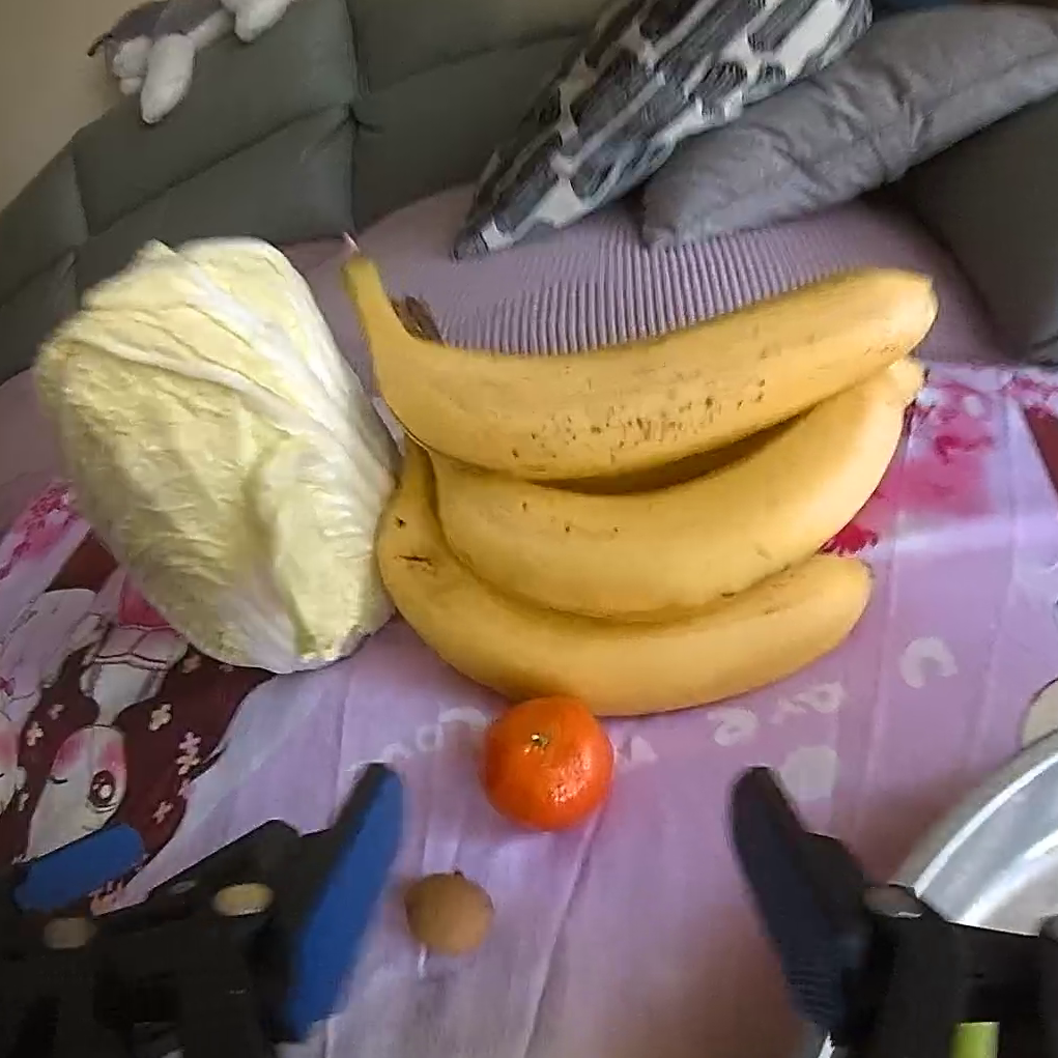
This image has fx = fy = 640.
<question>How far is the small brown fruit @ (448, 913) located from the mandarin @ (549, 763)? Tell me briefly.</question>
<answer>Roughly 52mm.</answer>
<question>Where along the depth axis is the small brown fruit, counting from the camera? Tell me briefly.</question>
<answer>It's 162mm away.</answer>
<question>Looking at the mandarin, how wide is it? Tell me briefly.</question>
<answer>Approximately 39mm.</answer>
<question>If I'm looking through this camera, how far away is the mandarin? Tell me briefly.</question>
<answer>Somewhere near 175mm.</answer>
